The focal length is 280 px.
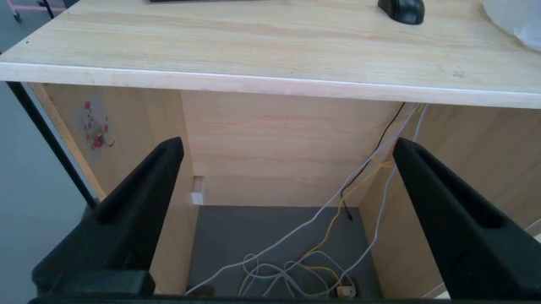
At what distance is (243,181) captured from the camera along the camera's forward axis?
114.0cm

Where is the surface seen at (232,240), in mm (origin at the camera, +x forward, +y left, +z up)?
(1156, 150, -341)

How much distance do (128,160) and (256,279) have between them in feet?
2.544

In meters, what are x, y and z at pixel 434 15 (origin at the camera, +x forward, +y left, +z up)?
(0.435, -0.261, 0.226)

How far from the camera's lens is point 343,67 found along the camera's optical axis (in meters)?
0.289

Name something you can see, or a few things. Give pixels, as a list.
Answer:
- cables (307,255)

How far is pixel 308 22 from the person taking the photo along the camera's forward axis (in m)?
0.364

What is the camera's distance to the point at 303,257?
1130 mm

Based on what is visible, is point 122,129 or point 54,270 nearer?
point 54,270

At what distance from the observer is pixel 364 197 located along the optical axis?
48.51 inches

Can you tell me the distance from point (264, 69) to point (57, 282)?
236 millimetres

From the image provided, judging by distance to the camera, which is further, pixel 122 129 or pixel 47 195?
pixel 47 195

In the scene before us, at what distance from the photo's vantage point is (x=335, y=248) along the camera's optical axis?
3.830 ft

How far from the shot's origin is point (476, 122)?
670 mm

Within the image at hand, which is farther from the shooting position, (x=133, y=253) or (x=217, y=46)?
(x=217, y=46)

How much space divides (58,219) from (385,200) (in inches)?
51.88

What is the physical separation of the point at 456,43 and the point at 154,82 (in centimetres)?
38.4

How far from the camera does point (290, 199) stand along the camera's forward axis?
1249 millimetres
